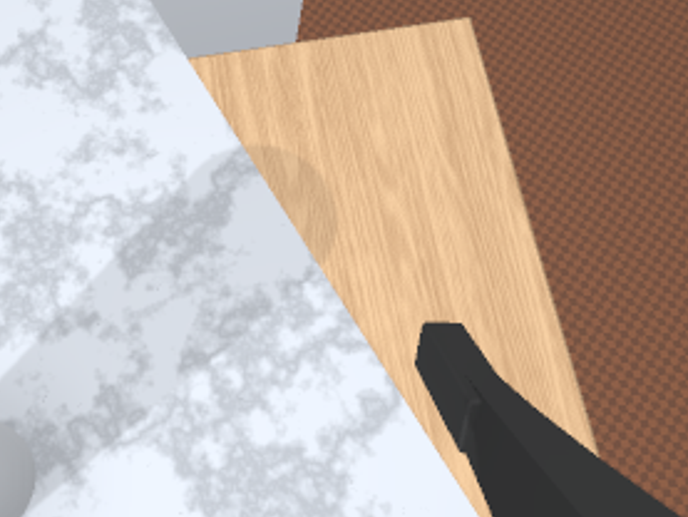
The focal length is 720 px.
Give an estimate of the distance between the point at (537, 374) and the point at (130, 224).
(A) 197 mm (B) 504 mm (C) 315 mm (D) 807 mm
(A)
Is the point at (647, 379) out past 500 mm from the camera?
(A) Yes (B) No
(A)
What's the distance from my viewpoint to the point at (537, 374)?
(A) 77 mm (B) 36 mm (C) 351 mm (D) 164 mm
(C)
Could you estimate how far the point at (50, 503) is from the camera?
(A) 299 mm (B) 145 mm
(A)
In this picture, how far from the camera is the point at (130, 224)?
(A) 337 mm (B) 481 mm
(A)
Out of the point at (594, 60) and the point at (406, 237), which one is the farther away?
(A) the point at (594, 60) (B) the point at (406, 237)
(A)
Give the depth of the point at (199, 123) relative to the camera.
(A) 357 mm (B) 606 mm
(A)
